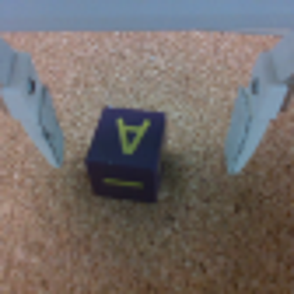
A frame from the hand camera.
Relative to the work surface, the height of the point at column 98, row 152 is three centimetres.
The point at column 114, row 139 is three centimetres above the work surface.
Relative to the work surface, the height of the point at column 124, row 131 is three centimetres.
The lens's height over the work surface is seventeen centimetres.
